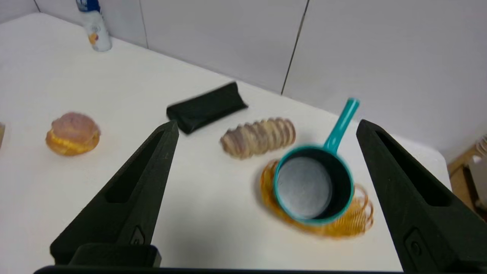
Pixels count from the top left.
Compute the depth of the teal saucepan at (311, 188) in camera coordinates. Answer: 15.3 in
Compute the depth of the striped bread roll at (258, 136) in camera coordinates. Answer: 18.6 in
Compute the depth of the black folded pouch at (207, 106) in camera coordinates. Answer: 20.7 in
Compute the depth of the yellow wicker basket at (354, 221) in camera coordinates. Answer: 14.9 in
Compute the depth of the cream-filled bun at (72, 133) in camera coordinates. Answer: 16.3 in
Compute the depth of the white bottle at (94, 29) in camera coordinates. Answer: 24.3 in
